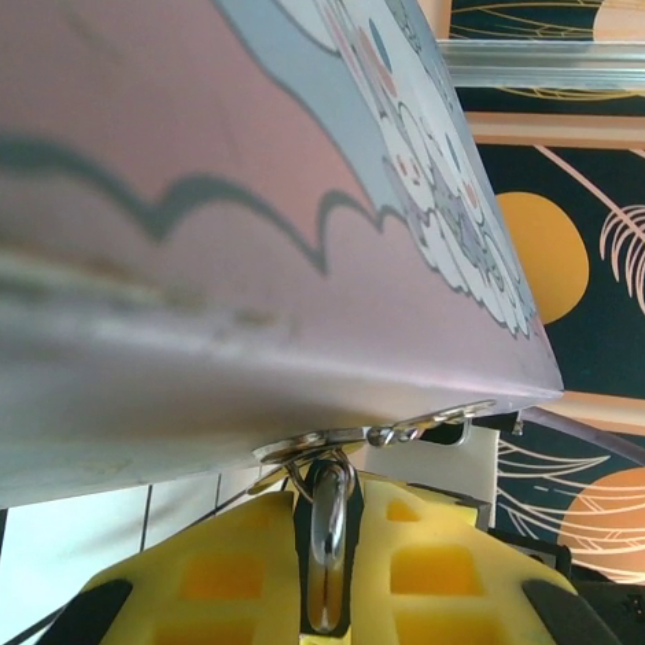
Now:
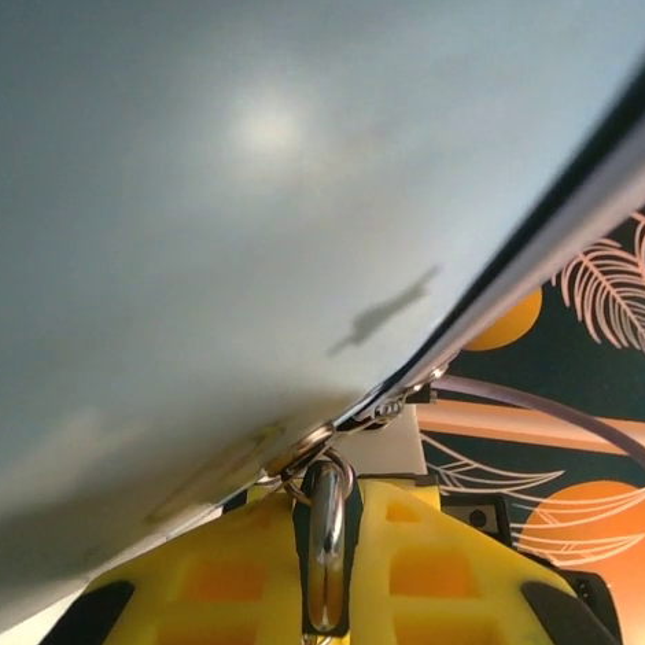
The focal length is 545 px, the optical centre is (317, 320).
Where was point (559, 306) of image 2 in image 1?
[608, 281]
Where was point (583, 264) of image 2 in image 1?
[636, 235]
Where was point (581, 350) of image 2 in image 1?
[632, 327]
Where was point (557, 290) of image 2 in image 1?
[606, 264]
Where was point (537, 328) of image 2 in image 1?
[584, 303]
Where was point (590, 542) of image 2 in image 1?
[637, 530]
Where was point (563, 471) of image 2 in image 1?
[608, 456]
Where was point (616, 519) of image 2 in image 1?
out of view
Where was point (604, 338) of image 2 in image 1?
out of view
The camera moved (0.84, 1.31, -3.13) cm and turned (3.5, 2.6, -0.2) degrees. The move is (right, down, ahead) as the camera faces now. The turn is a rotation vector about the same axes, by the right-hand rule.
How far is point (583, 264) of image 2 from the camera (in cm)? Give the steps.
Match in image 1: (636, 235)
Lens distortion: small
Without the rotation = (636, 235) rotated by (-3.5, -2.6, 0.2) degrees = (602, 272)
Shift in x = 602 - 583 = 19 px
Pixels from centre = 602 - 317 = 285 px
Depth = (focal length * move right - pixels from centre * move ahead) / shift = (545 * 0.84 - 285 * (-3.13)) / 19 = (457.8 - (-892.05)) / 19 = 1349.85 / 19 = 71.0 cm
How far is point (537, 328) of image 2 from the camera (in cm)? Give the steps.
Match in image 1: (584, 303)
Lens distortion: small
Without the rotation = (584, 303) rotated by (-3.5, -2.6, 0.2) degrees = (554, 337)
Shift in x = 554 - 537 = 17 px
Pixels from centre = 554 - 317 = 237 px
Depth = (focal length * move right - pixels from centre * move ahead) / shift = (545 * 0.84 - 237 * (-3.13)) / 17 = (457.8 - (-741.81)) / 17 = 1199.61 / 17 = 70.6 cm
